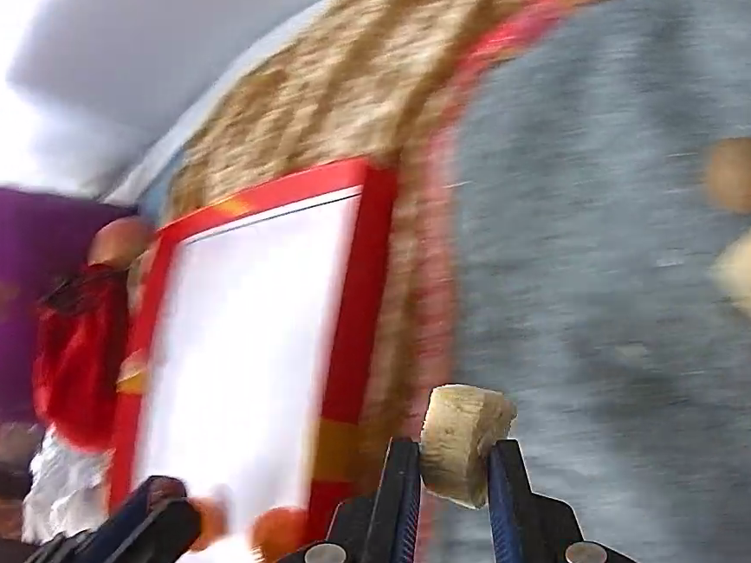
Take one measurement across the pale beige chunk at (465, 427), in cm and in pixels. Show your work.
True size ~ 2.8 cm
Edges: (442, 497), (478, 388)
Size in pixels = sqrt((478 - 442)**2 + (497 - 388)**2) = 115 px
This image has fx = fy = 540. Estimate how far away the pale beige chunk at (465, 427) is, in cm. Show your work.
Depth = focal length * true size / size in pixels = 540 * 2.8 / 115 = 13.1 cm
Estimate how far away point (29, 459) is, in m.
0.67
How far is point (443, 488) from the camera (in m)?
0.12
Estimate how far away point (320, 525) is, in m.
0.20
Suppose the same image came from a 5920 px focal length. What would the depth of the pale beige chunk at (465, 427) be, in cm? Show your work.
Depth = focal length * true size / size in pixels = 5920 * 2.8 / 115 = 144.1 cm
